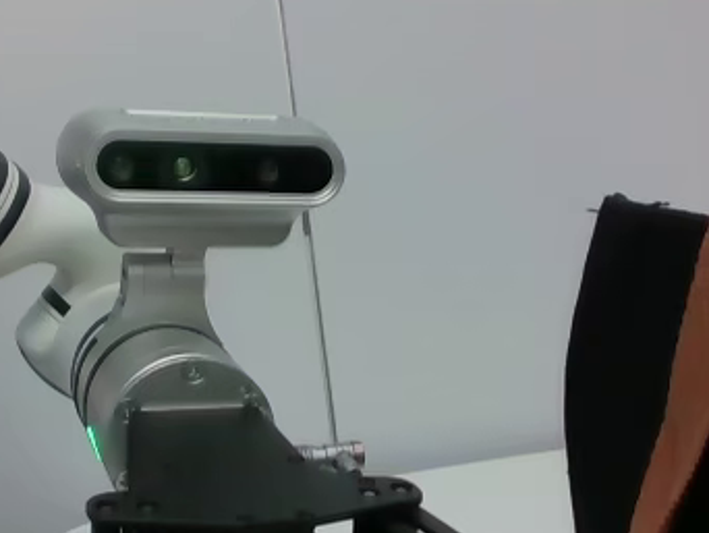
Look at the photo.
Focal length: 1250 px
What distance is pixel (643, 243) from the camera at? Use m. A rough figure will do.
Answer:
Roughly 0.33 m.
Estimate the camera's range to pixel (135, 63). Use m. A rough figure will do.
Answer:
Roughly 0.80 m.
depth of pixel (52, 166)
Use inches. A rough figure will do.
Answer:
Roughly 31 in.
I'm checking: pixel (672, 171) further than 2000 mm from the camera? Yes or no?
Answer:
No.
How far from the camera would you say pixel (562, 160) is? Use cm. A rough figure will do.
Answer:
Roughly 86 cm.
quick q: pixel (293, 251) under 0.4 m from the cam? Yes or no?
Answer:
No.
